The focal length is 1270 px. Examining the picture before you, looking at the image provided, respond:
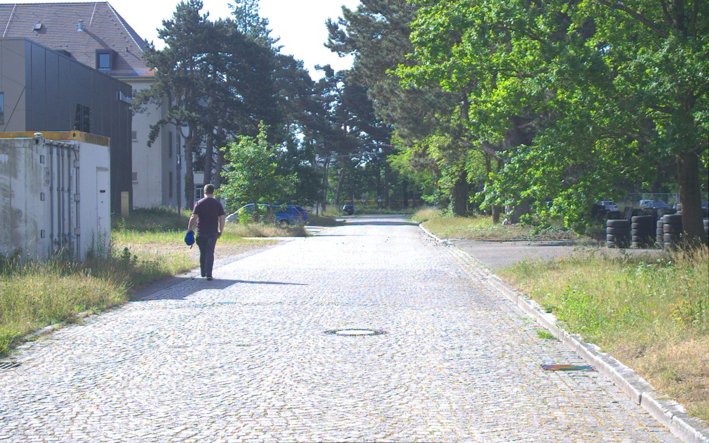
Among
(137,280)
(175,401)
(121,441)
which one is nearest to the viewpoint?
(121,441)

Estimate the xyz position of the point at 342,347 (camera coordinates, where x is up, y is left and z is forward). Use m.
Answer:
(-1.38, 0.10, 13.49)

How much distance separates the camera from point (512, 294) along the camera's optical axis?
21.7 meters

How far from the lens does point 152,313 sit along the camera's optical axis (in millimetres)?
17124

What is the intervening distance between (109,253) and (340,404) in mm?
16269

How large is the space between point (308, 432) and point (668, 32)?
57.9 feet

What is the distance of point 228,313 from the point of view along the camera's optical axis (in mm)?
17289

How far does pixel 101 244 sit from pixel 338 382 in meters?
14.9

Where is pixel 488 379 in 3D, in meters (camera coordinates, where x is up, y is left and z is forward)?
(-1.42, -1.20, 11.08)

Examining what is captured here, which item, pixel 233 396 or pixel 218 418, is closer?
pixel 218 418

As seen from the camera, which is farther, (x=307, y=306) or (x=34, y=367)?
(x=307, y=306)

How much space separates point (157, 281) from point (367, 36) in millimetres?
25878

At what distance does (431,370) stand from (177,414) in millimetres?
3356

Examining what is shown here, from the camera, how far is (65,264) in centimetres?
1997

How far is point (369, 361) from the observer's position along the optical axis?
40.0 feet

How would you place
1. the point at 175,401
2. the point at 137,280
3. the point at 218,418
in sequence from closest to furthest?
1. the point at 218,418
2. the point at 175,401
3. the point at 137,280

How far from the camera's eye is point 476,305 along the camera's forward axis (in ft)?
62.3

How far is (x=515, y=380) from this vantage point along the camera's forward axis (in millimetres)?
10989

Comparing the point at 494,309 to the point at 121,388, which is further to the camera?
the point at 494,309

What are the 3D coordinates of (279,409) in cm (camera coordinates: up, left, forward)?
(-142, 54, 940)

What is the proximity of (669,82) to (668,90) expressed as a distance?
1.72ft

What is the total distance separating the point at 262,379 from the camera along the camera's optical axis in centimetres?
1108

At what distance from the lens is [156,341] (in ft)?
45.9
